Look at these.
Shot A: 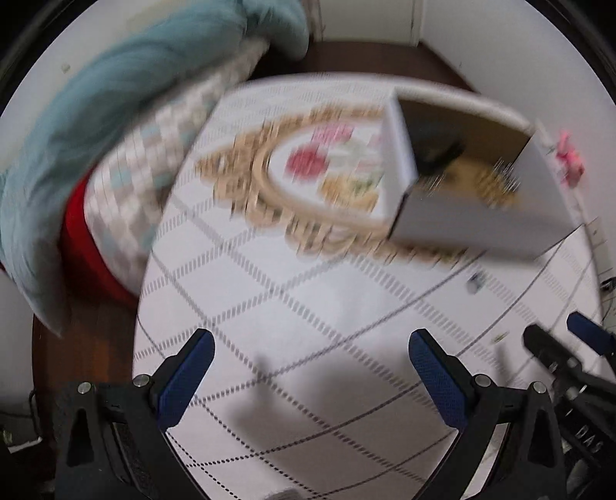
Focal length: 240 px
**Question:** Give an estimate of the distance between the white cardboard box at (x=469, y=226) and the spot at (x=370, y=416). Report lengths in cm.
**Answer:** 15.6 centimetres

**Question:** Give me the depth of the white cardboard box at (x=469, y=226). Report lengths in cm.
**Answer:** 14.2 centimetres

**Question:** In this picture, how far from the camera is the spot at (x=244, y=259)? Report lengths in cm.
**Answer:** 19.5 centimetres

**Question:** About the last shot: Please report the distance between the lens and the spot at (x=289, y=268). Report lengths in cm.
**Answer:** 18.8 centimetres

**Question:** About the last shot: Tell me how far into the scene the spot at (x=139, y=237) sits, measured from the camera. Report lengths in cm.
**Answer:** 23.3 centimetres

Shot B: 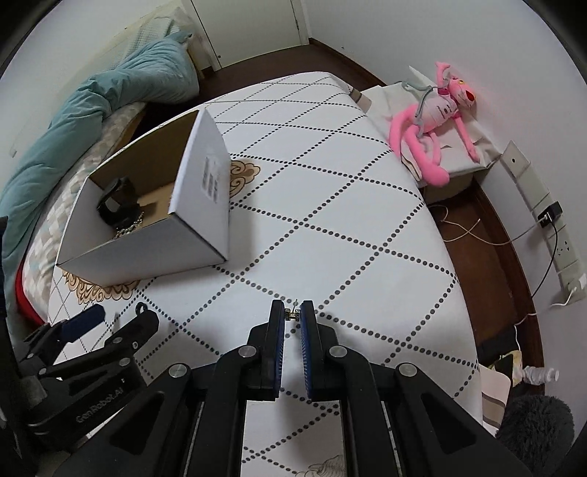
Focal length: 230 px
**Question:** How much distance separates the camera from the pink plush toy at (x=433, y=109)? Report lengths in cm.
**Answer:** 45.6 centimetres

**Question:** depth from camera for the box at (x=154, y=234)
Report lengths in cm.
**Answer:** 12.1 centimetres

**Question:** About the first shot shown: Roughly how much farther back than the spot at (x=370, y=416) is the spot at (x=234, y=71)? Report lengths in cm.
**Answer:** 23.6 centimetres

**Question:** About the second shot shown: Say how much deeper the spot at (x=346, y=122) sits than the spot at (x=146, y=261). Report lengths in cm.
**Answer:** 6.4 centimetres

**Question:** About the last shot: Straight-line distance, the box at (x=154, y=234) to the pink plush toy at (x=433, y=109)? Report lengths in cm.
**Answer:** 70.4 centimetres

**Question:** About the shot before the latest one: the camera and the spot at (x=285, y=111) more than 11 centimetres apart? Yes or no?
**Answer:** Yes

